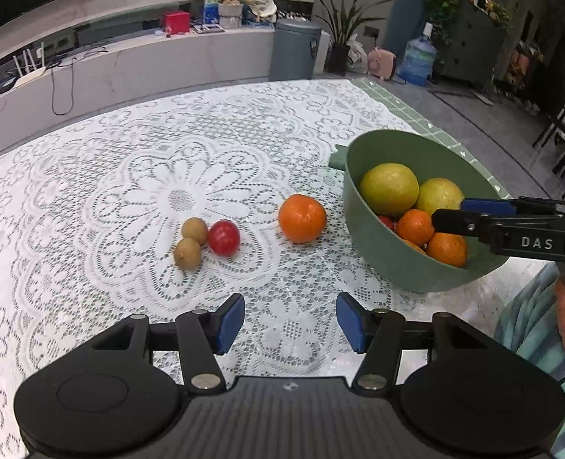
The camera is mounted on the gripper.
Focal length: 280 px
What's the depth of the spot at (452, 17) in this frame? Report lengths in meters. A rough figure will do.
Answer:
1.62 meters.
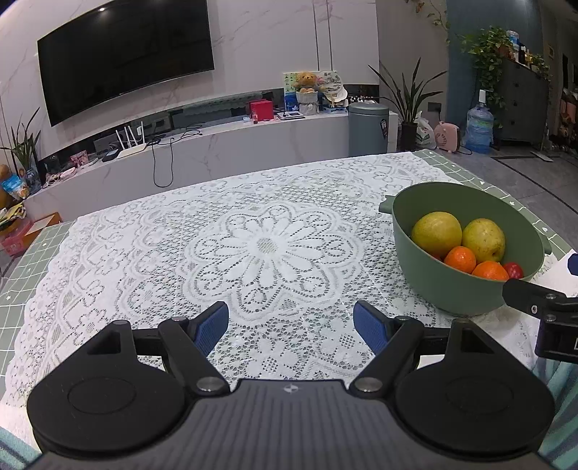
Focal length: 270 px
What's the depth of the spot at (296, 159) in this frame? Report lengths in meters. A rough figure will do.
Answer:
1.67 meters.
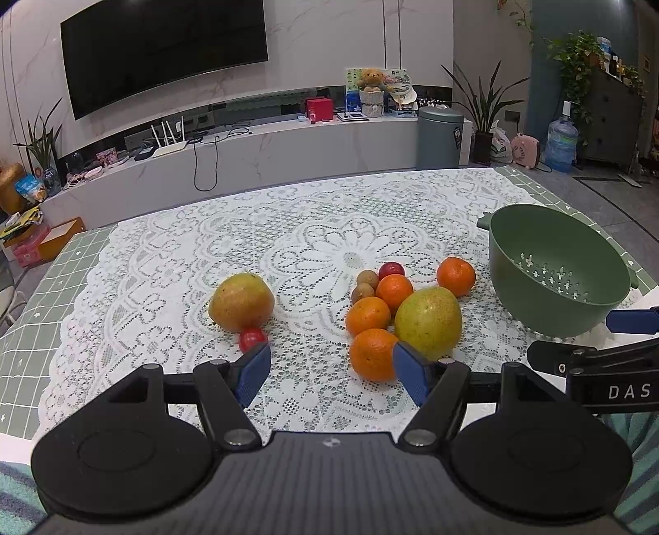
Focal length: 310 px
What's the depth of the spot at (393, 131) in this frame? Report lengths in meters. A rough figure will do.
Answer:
1.57 meters.
